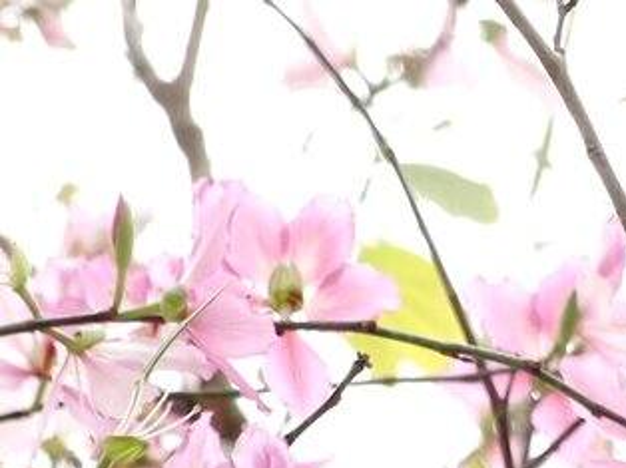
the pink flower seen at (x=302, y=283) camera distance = 984 mm
